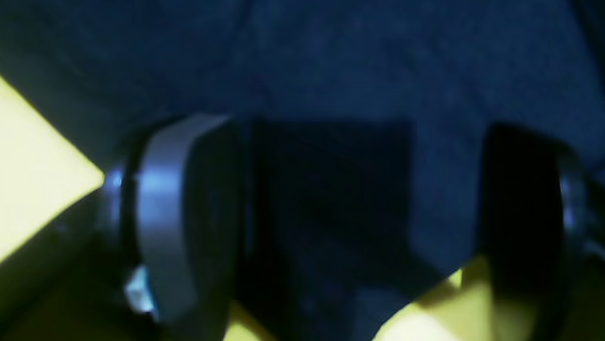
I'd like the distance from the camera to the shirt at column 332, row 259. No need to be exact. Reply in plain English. Close to 12 cm.
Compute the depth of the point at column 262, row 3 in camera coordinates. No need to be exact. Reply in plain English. It's about 13 cm away.
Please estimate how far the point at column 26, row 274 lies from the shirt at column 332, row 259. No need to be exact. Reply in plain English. Approximately 6 cm.
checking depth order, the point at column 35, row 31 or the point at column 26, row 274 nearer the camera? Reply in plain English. the point at column 26, row 274
